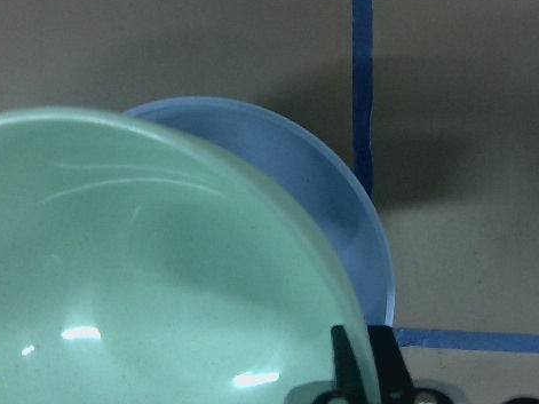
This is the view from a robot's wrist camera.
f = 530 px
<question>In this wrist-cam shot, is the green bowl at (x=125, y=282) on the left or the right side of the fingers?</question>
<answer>left</answer>
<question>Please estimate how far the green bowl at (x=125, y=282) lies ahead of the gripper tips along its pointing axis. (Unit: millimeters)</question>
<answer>19 mm</answer>
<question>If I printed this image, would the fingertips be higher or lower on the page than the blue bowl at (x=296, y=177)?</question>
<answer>lower</answer>
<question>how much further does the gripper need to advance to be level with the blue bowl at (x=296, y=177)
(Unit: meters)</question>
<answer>0.102 m</answer>
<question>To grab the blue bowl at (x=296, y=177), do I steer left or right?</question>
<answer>left</answer>
